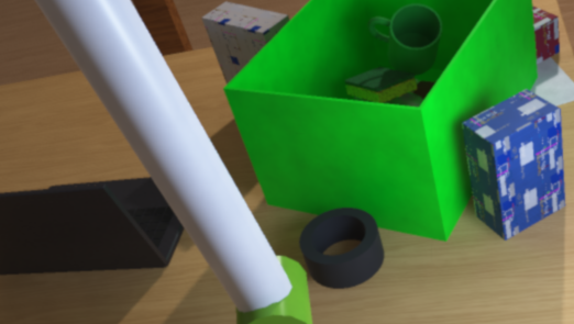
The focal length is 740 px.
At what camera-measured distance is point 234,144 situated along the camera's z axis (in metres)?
1.32

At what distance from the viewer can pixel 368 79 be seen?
1.16 meters

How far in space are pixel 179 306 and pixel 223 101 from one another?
1.718 ft

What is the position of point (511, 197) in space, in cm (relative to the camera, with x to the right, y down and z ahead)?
(28.5, 4.5, 93.5)

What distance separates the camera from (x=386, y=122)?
91.4 cm

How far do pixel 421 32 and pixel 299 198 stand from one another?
0.33 metres

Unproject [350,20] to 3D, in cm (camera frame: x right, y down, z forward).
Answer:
(10.9, -24.4, 128.7)

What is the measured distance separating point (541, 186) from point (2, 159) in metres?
1.06

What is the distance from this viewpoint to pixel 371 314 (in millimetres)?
935

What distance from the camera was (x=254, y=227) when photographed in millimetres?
689

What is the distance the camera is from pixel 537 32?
48.47 inches

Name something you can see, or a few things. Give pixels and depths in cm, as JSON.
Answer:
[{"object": "box", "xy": [516, 163], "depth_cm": 90.9}, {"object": "mug", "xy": [410, 33], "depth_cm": 118.6}, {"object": "laptop", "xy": [63, 226], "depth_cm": 105.9}]

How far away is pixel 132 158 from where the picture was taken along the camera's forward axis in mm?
1379

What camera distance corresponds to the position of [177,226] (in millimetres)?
1164

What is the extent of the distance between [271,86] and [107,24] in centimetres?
59.1
